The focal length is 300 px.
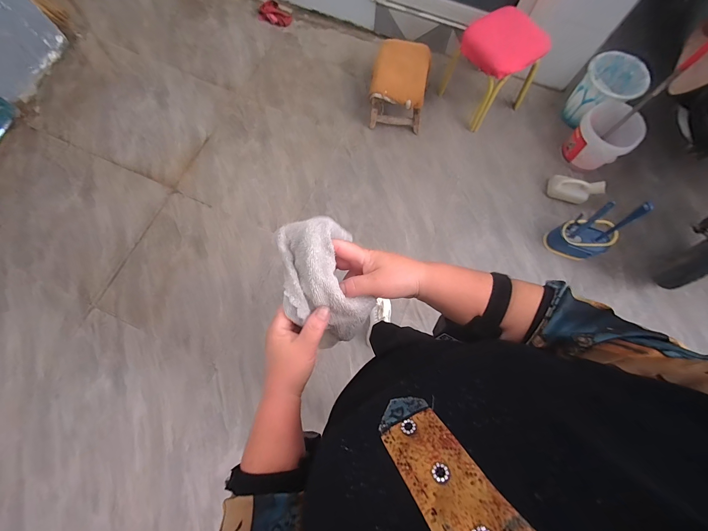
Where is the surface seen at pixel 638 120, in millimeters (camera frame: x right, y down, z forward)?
(1111, -565, 1163)

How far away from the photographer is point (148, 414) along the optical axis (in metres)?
1.065

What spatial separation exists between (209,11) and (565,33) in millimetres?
1743

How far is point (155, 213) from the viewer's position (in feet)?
4.216

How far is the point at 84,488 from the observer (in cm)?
100.1

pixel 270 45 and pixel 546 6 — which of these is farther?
pixel 270 45

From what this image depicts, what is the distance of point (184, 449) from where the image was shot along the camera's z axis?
1.065 m

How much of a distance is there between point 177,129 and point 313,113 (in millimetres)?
648

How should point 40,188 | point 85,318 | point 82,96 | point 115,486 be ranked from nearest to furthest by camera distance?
point 115,486
point 85,318
point 40,188
point 82,96

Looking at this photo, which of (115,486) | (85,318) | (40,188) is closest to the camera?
(115,486)

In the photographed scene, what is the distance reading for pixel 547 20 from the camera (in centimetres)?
124.9

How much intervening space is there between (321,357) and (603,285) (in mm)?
1146

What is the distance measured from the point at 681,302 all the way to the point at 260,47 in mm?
2163

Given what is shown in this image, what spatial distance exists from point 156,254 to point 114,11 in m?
1.571

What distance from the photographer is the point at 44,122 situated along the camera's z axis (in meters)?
1.384

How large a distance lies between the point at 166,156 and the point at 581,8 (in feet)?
6.018

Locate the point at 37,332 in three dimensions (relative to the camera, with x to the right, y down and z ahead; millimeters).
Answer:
(-1203, 255, 1131)

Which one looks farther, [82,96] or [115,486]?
[82,96]

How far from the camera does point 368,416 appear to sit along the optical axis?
0.772 feet

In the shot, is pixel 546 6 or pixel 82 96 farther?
pixel 82 96

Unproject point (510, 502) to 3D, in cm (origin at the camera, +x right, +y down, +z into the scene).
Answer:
(8.6, 13.0, 16.3)

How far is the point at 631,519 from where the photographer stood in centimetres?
14.1

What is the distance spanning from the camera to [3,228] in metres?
1.240
